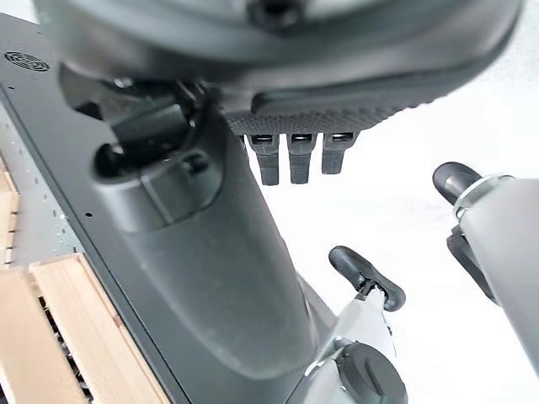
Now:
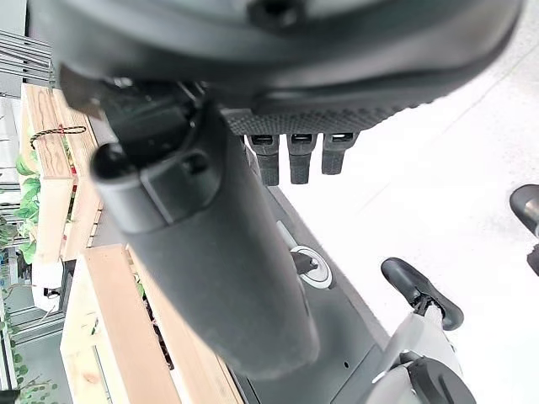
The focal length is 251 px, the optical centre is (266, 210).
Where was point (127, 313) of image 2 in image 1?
[30, 346]
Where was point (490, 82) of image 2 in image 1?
hidden
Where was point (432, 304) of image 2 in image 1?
[375, 287]
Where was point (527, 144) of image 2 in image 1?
[443, 125]
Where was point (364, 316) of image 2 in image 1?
[316, 308]
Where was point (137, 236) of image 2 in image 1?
on the gripper
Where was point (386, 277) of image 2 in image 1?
[333, 265]
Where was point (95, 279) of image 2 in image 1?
out of view
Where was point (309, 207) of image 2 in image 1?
hidden
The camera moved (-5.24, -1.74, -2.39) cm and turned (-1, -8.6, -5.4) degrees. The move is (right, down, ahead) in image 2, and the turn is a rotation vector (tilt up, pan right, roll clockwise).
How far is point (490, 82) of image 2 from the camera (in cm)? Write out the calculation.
In image 1: hidden, so can't triangulate
Estimated depth ≈ 49.4 cm
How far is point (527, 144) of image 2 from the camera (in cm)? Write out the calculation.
In image 1: (443, 125)
Lens distortion: too large to triangulate
Estimated depth ≈ 46.8 cm
